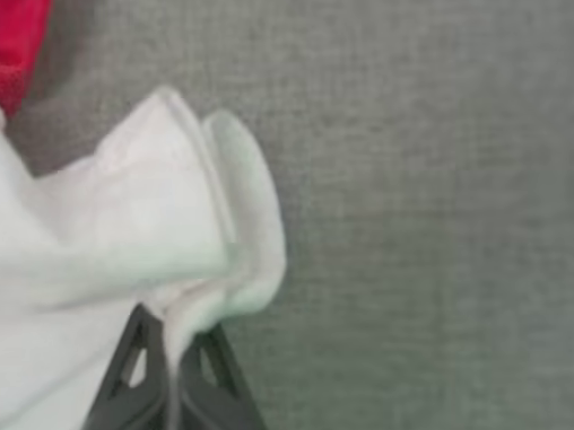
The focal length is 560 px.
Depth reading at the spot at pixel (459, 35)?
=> 5.4 in.
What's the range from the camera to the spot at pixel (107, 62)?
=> 5.1 in.
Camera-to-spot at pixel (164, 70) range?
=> 5.1 in.
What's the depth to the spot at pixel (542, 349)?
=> 5.2 in.
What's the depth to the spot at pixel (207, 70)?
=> 5.1 in.
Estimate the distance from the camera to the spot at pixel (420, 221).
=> 5.2 in.
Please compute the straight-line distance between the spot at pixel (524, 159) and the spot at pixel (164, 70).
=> 3.2 in.
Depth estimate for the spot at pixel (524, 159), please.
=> 5.3 in.
